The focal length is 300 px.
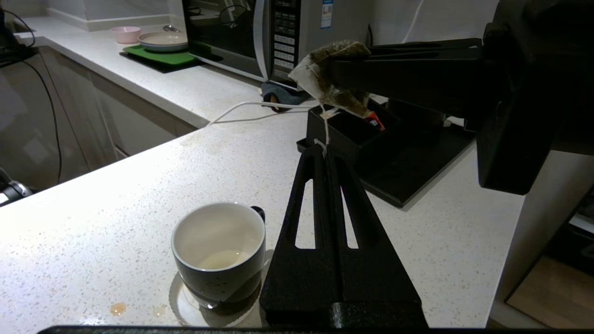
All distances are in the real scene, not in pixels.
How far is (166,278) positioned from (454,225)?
1.342ft

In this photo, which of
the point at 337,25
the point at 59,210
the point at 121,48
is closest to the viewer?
the point at 59,210

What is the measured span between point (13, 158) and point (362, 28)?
5.104 ft

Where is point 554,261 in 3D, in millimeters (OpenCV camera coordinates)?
(1142, 396, 1344)

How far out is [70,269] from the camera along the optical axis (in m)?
0.361

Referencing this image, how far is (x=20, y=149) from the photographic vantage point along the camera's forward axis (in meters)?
1.332

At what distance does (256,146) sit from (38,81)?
126.6cm

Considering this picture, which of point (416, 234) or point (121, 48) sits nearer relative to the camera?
point (416, 234)

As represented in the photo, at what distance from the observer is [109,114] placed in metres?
1.183

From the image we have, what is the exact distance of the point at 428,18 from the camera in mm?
825

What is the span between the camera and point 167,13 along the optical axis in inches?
61.70

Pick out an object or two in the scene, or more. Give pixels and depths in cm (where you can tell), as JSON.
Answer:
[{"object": "small white round coaster", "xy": [194, 308], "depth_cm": 33.1}, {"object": "small black open box", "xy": [341, 132]}]

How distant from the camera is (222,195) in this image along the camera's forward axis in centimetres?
48.5

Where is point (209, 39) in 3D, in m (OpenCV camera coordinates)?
(-0.271, -0.405, 0.913)

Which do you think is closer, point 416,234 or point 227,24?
point 416,234

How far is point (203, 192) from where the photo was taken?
489 mm

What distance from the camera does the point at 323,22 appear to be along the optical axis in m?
0.740

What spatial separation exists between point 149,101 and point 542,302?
62.82 inches
